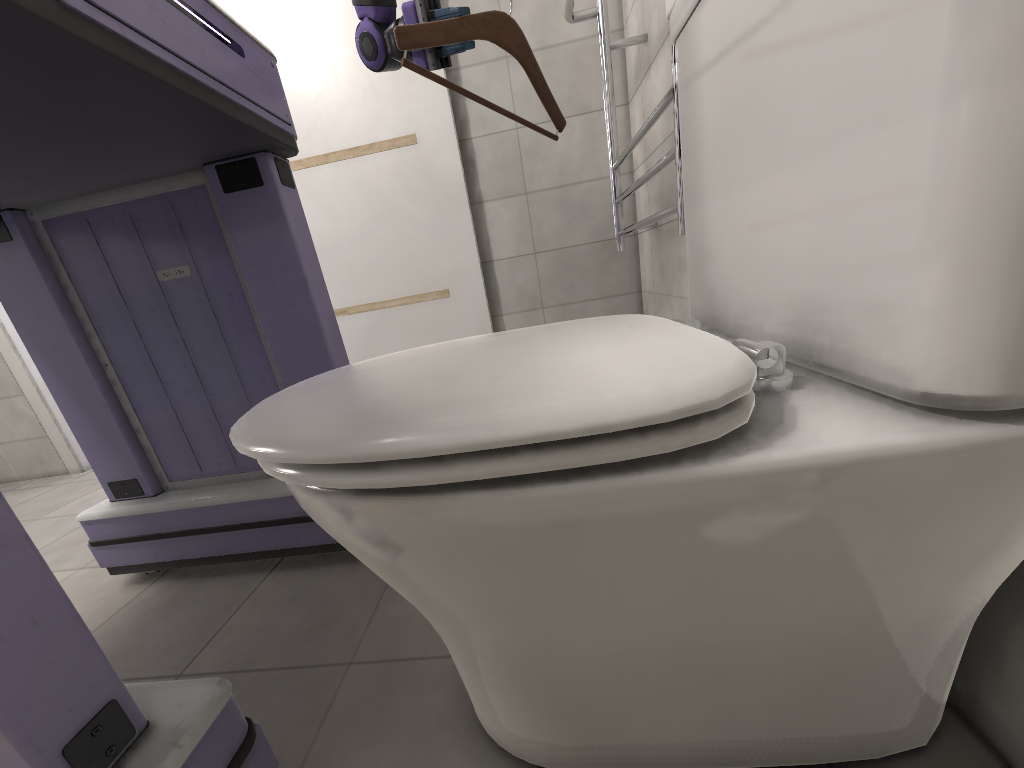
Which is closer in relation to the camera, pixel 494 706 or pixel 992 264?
pixel 992 264

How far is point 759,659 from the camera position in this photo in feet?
1.04

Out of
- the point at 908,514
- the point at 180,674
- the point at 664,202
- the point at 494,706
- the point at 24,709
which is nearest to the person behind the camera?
the point at 908,514

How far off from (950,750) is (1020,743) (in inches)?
2.17

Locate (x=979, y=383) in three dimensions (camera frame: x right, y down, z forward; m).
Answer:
(0.247, 0.000, 0.193)

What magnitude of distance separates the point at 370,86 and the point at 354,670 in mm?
1528

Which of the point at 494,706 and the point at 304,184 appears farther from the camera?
the point at 304,184

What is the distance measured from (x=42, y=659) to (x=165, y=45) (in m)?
0.59

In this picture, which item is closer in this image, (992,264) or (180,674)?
(992,264)

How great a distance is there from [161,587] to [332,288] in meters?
0.98

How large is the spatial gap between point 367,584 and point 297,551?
0.622ft

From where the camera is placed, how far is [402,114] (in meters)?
1.18

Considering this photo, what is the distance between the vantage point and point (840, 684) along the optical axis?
13.01 inches

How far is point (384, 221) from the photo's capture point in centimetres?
127.7

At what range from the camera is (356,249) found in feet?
4.29

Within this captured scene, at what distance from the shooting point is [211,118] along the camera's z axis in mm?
487

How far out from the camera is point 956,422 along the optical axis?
0.677ft

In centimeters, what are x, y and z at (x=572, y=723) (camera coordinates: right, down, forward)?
(6.1, 34.4, 36.9)

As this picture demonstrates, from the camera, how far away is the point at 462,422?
216 mm

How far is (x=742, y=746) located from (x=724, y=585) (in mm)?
258

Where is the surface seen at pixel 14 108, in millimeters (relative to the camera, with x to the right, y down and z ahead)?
(-549, -304, 402)

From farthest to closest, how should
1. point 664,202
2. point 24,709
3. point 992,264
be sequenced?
point 664,202 > point 24,709 > point 992,264

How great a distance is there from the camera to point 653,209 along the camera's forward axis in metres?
1.10
